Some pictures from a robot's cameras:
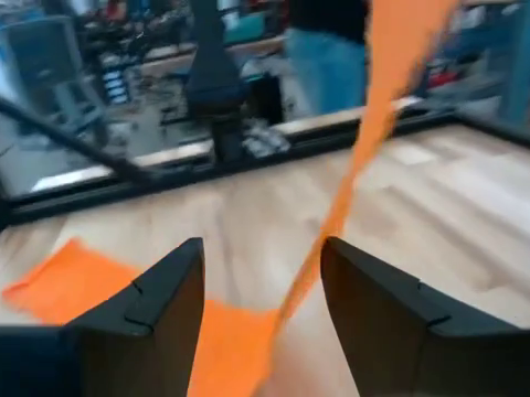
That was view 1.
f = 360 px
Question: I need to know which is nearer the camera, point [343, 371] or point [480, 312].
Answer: point [480, 312]

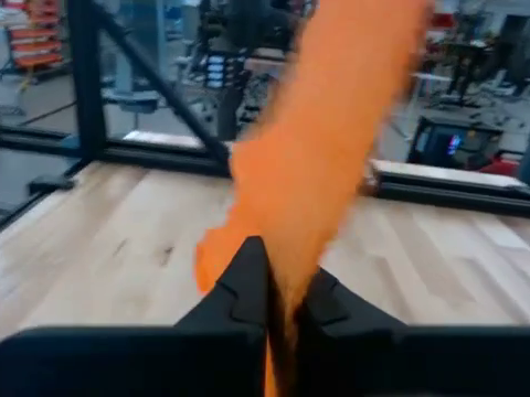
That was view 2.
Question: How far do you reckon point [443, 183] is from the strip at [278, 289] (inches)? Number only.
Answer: 23.8

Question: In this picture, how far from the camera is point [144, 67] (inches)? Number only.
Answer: 19.4

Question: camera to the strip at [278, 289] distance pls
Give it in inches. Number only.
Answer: 3.3

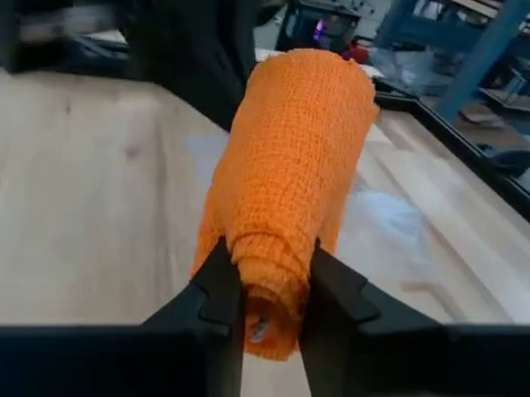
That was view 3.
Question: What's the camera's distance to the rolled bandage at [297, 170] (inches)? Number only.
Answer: 3.7

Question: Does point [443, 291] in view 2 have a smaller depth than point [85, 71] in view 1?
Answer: yes

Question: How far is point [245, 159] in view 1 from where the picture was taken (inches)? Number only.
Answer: 21.5

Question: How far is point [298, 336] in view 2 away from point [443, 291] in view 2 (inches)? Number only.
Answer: 14.0

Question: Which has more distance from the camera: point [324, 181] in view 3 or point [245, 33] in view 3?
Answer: point [245, 33] in view 3

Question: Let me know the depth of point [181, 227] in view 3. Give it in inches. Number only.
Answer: 11.0

